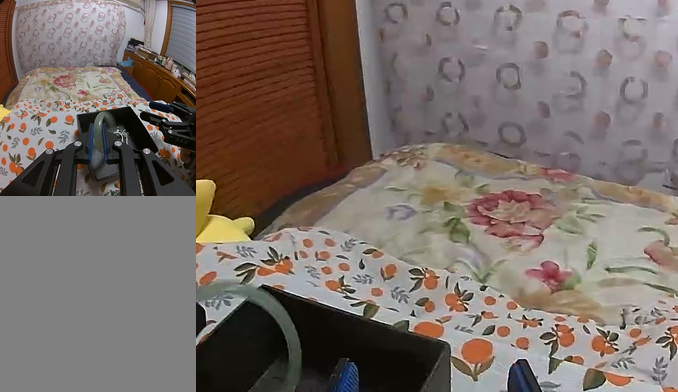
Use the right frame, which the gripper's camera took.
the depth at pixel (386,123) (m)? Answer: 2.307 m.
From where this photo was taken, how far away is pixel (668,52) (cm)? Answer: 143.6 cm.
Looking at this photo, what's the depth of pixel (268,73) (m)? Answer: 0.980 m.
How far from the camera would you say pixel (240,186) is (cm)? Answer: 93.9 cm.
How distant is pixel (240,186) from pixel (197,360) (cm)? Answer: 89.8 cm.
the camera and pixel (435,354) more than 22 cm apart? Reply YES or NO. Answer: NO.
